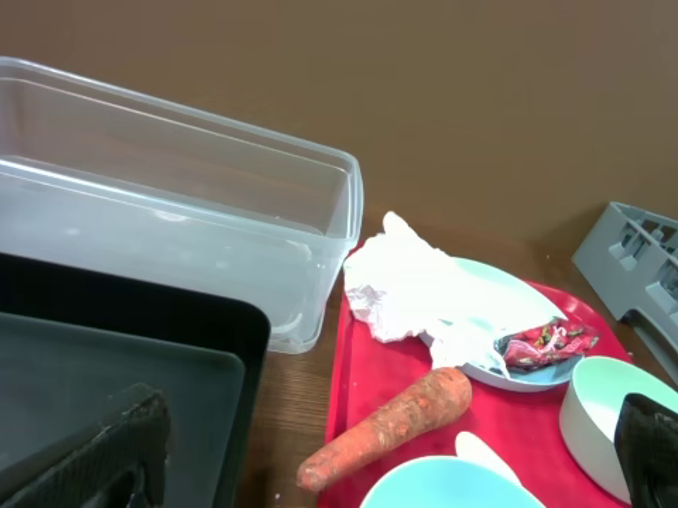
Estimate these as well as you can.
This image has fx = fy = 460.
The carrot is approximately 2.5 centimetres in width.
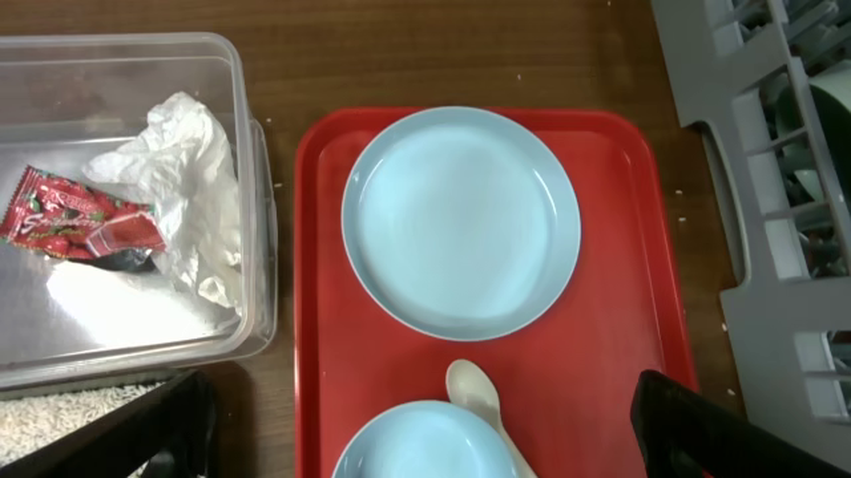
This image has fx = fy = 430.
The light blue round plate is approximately 18.5 centimetres in width.
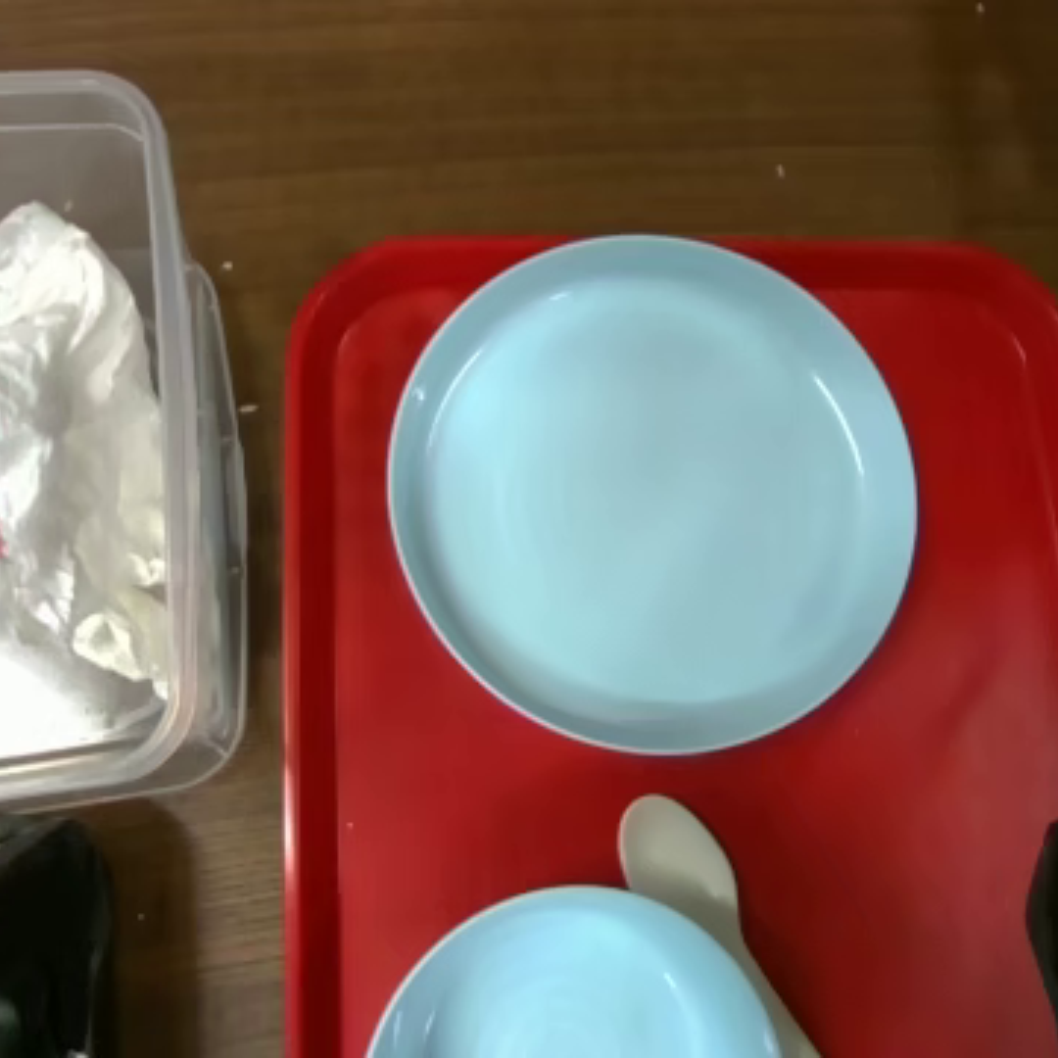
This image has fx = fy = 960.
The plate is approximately 18.5 centimetres in width.
